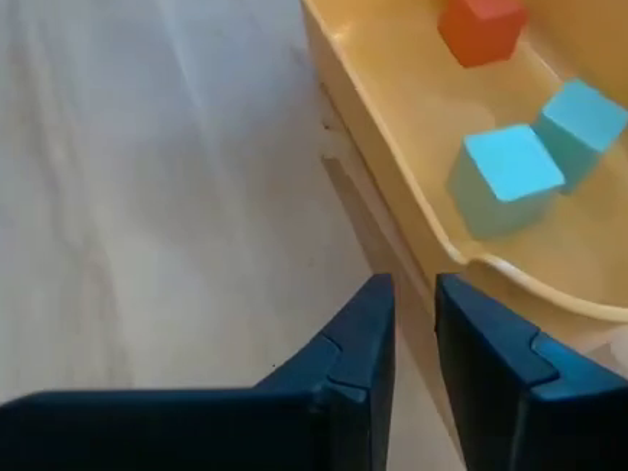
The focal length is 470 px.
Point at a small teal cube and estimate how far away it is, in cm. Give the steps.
Location: (507, 178)
Edges: (456, 201), (549, 154)
Span in the image = sqrt((549 - 456)^2 + (201 - 154)^2) = 104 px
Real span ≈ 4.0 cm
Depth = focal length * real span / span in the image = 470 * 4.0 / 104 = 18.1 cm
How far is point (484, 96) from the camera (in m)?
0.24
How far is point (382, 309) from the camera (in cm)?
8.5
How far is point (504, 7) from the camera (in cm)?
23.3
